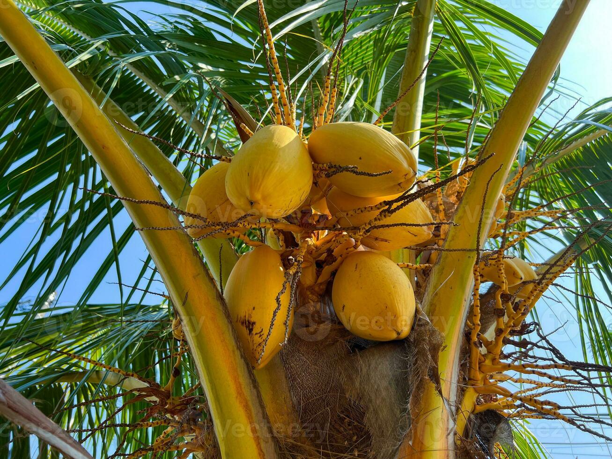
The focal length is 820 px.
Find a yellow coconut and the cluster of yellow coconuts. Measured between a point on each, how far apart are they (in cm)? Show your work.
Yellow coconut: at (259, 304), depth ≈ 150.8 cm
Cluster of yellow coconuts: at (335, 197), depth ≈ 155.3 cm
Difference in the image plane ≈ 24.4 cm
Depth difference = 155.3 - 150.8 = 4.5 cm
Straight-line distance = √(difference in the image plane² + depth difference²) = √(24.4² + 4.5²) = 24.8 cm
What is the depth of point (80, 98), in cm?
150.0
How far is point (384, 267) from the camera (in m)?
1.537
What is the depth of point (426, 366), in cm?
150.8
